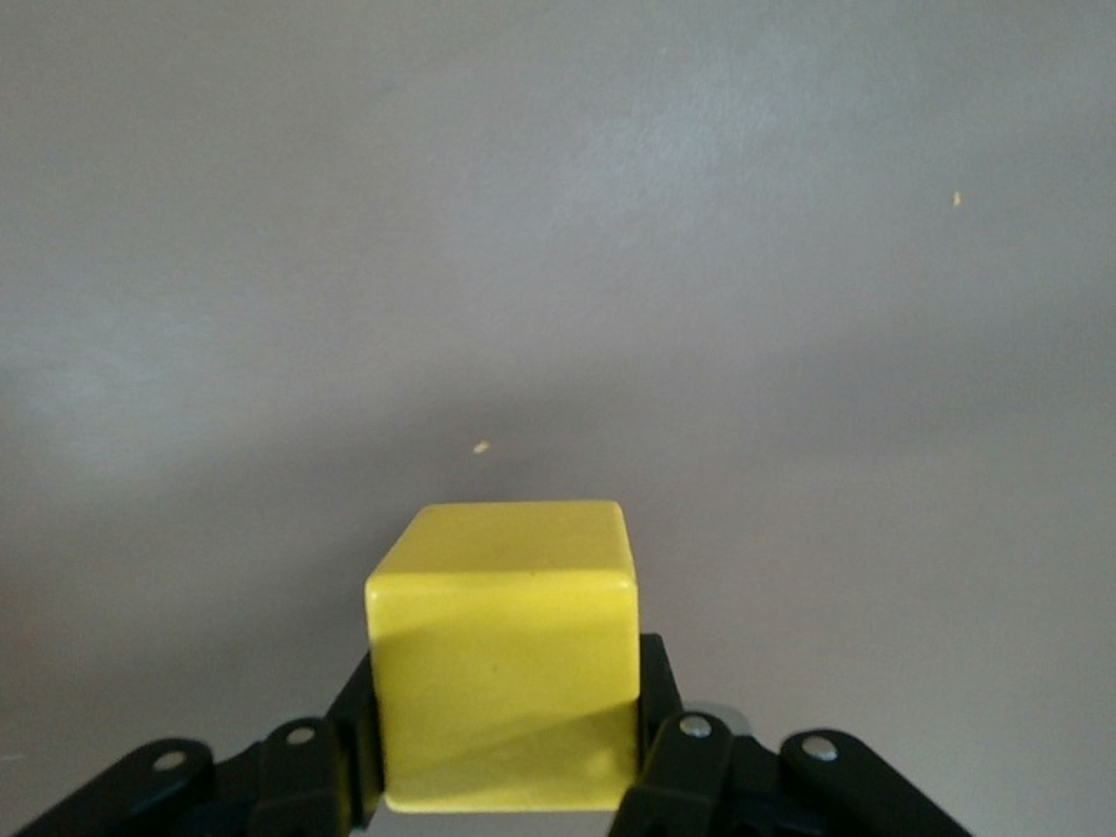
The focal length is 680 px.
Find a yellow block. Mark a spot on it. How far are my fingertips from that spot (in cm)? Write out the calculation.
Where the fingertips would meet: at (517, 666), depth ≈ 16.4 cm
Yellow block: at (501, 602), depth ≈ 11.9 cm
Forward = object depth - fingertip depth = 11.9 - 16.4 = -4.5 cm
Right of the fingertips ≈ 0.0 cm
Down from the fingertips ≈ -2.8 cm
Total distance = √(forward² + right² + down²) = √((-4.5)² + 0.0² + (-2.8)²) = 5.3 cm
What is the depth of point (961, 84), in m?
0.278
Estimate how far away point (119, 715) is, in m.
0.348
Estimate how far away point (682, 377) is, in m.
0.305
